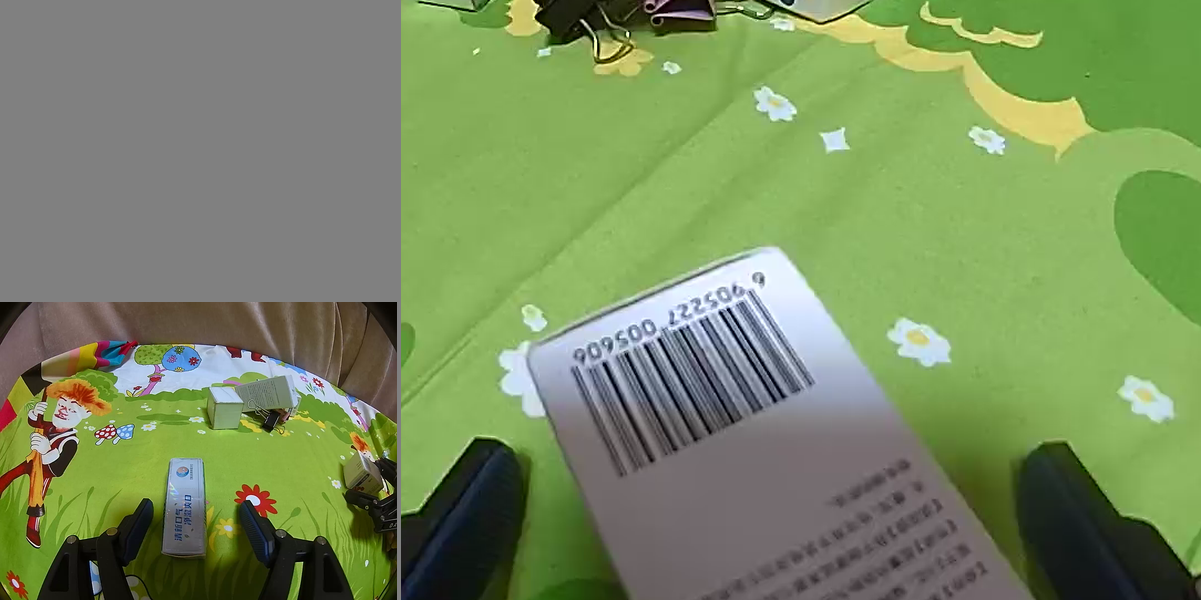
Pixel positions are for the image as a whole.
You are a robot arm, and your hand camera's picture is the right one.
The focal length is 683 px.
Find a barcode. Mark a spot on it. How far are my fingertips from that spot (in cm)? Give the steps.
Where the fingertips would meet: pixel (776, 448), depth ≈ 12.9 cm
Barcode: pixel (694, 380), depth ≈ 8.3 cm
Forward = object depth - fingertip depth = 8.3 - 12.9 = -4.6 cm
Right of the fingertips ≈ -1.1 cm
Down from the fingertips ≈ -2.2 cm
Total distance = sqrt(forward^2 + right^2 + down^2) = sqrt((-4.6)^2 + (-1.1)^2 + (-2.2)^2) = 5.2 cm
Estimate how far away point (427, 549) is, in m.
0.078
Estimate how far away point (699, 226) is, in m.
0.152
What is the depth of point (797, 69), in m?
0.188
